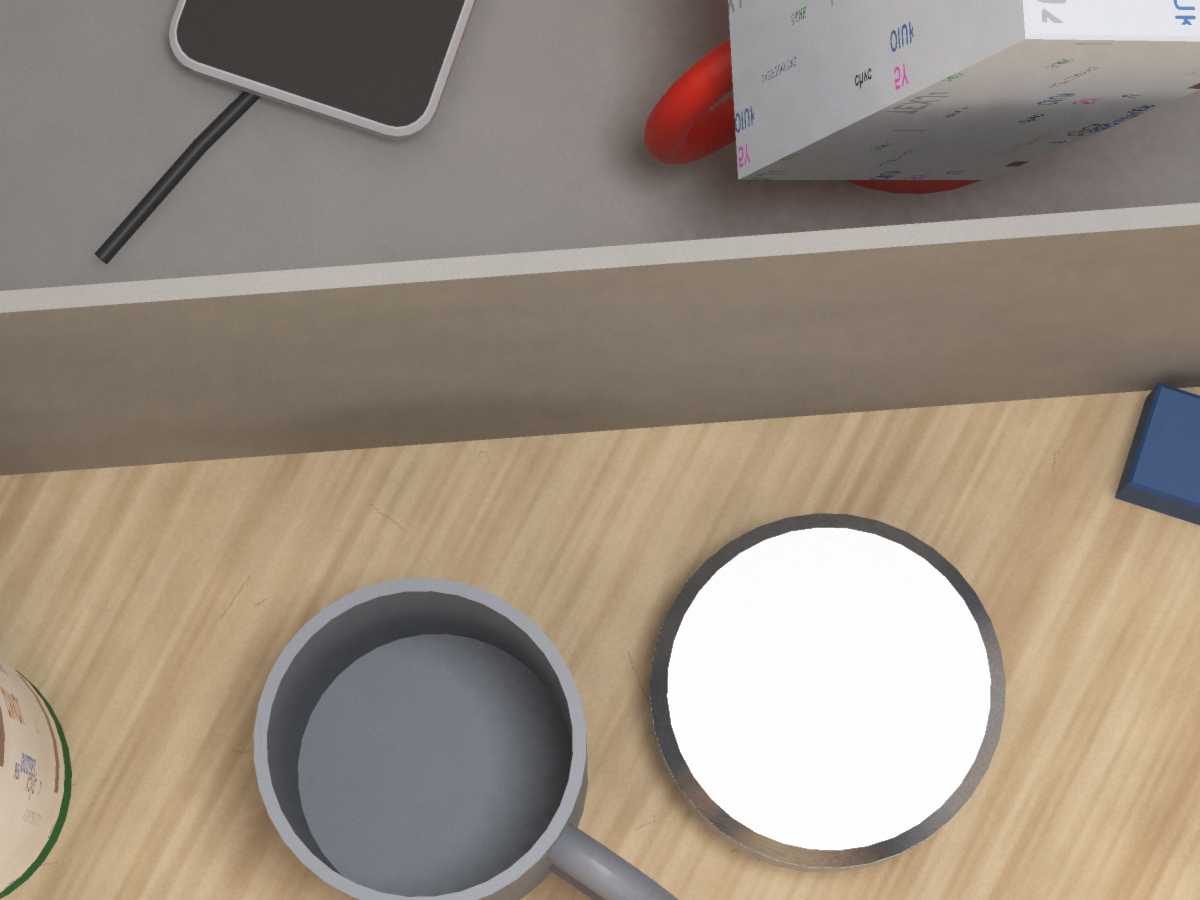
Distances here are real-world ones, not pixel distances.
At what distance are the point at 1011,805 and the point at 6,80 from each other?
1.013 ft

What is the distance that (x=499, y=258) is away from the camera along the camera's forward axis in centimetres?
84.0

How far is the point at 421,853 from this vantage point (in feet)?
3.408

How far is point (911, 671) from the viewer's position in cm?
101.4

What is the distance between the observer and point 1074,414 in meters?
1.058

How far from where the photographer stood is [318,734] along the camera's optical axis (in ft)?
3.422

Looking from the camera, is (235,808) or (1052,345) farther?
(235,808)

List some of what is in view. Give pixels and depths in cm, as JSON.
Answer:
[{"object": "can", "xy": [826, 692], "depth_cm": 101.3}]

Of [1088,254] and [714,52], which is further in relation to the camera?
[714,52]

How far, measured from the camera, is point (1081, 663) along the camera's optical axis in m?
1.049

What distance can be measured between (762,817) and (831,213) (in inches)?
6.17

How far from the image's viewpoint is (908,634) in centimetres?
101.5

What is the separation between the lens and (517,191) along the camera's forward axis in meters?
1.063

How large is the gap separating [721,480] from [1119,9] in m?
0.284

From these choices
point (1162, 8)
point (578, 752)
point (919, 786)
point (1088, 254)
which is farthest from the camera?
point (919, 786)

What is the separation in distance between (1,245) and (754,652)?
0.708ft

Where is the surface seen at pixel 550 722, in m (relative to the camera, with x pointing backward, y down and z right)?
(-1.043, 0.067, -0.012)

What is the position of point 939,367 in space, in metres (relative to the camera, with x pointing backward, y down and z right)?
(-0.997, -0.019, 0.080)
